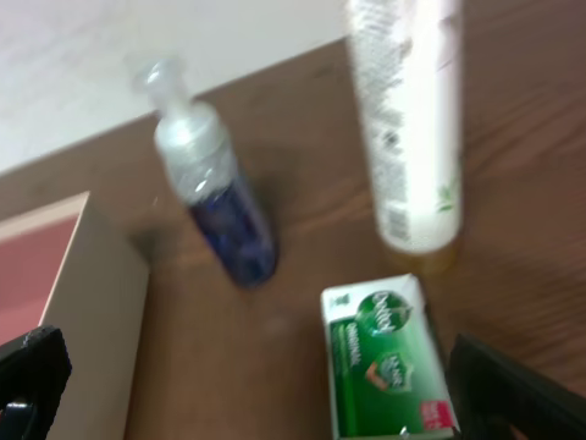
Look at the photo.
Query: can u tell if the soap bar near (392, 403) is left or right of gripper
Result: Right.
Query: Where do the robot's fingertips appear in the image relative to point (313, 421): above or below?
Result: Above.
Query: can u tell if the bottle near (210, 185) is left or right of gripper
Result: Left.
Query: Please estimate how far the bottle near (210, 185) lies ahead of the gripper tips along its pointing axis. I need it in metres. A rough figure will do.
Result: 0.15 metres.
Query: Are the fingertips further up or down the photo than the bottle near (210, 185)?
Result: Down.
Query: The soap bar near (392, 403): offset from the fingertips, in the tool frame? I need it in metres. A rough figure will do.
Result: 0.07 metres right, then 0.08 metres down, then 0.06 metres forward.
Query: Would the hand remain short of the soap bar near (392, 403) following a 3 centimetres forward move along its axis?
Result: Yep.
